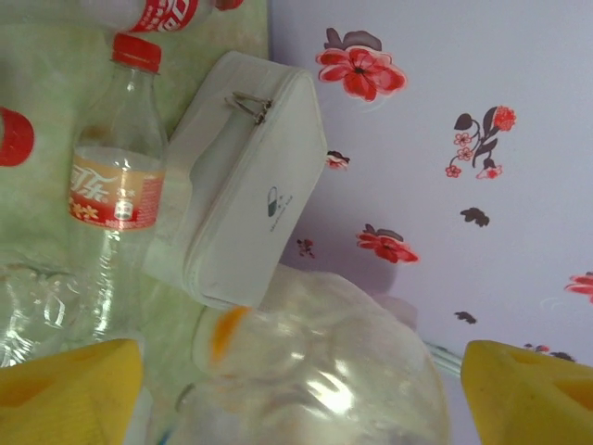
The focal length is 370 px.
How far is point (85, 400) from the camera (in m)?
0.07
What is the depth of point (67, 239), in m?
0.28
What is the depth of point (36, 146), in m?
0.24
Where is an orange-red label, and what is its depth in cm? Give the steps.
Pixel: (114, 198)
Endpoints: (107, 228), (118, 169)
Size in pixels = √((118 - 107)² + (228 - 169)²) = 60 px
Physical size ≈ 4.3 cm
Distance from the camera = focal length × physical size / size in pixels = 370 × 4.3 / 60 = 26.5 cm
